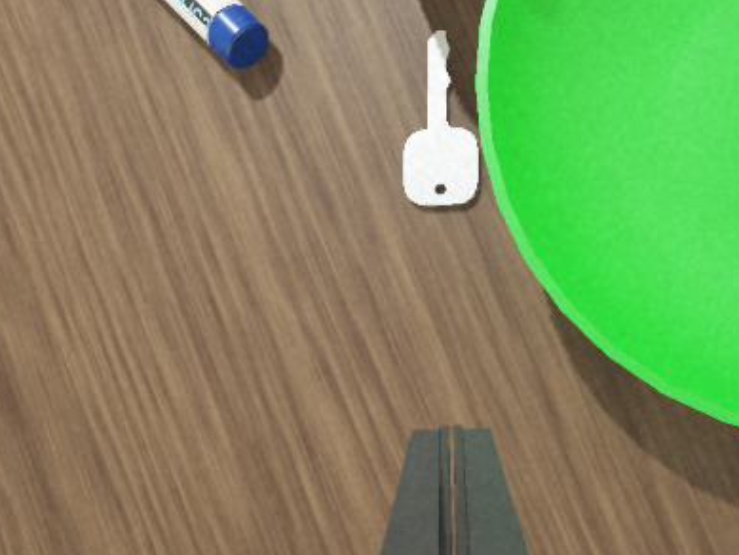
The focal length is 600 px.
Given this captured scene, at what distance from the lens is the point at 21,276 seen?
25.7cm

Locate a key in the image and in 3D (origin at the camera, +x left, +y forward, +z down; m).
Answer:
[439, 143], at (-0.024, 0.200, -0.044)

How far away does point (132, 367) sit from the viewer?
0.239 m

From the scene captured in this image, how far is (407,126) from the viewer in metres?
0.207

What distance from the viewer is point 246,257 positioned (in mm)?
226

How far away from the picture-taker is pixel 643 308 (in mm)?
159

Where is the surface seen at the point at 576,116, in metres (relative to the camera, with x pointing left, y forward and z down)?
(-0.063, 0.175, -0.048)

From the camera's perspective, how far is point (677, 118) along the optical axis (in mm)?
175

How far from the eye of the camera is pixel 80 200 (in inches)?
9.81

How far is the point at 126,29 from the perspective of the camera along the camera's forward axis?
0.245 metres
